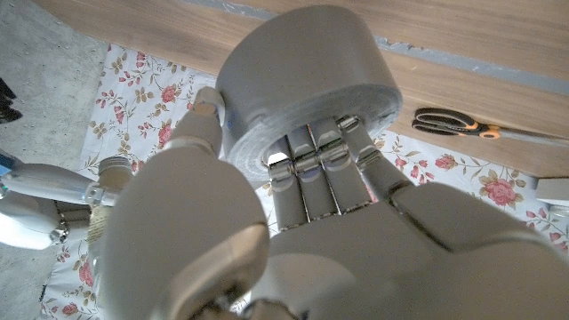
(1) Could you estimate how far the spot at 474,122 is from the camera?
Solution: approximately 32.0 centimetres
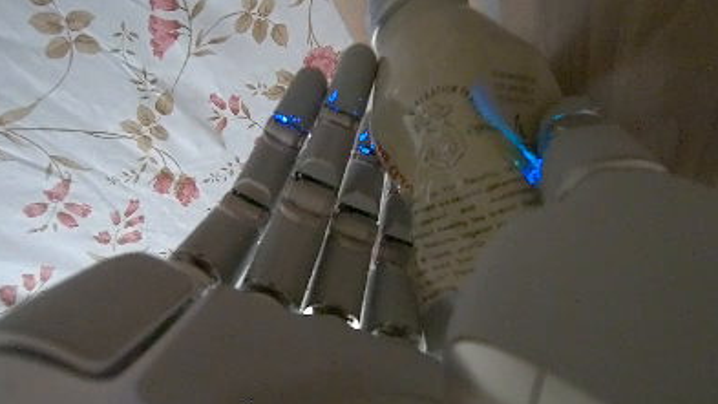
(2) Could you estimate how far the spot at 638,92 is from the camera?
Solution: approximately 17.7 centimetres
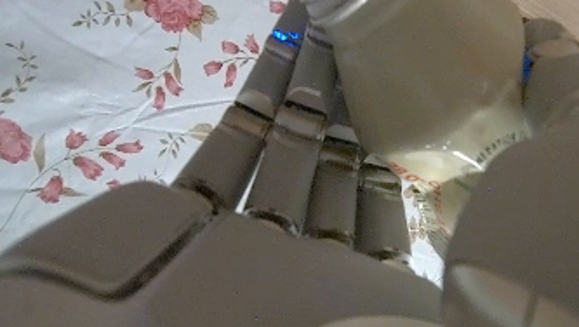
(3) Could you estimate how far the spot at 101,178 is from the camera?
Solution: approximately 45.0 centimetres
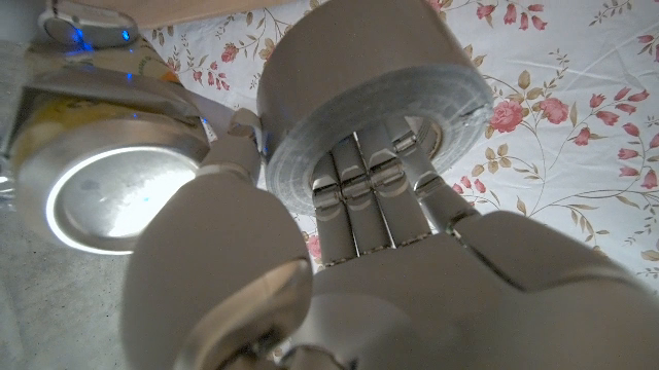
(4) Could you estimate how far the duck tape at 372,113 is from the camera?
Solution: approximately 9.1 centimetres
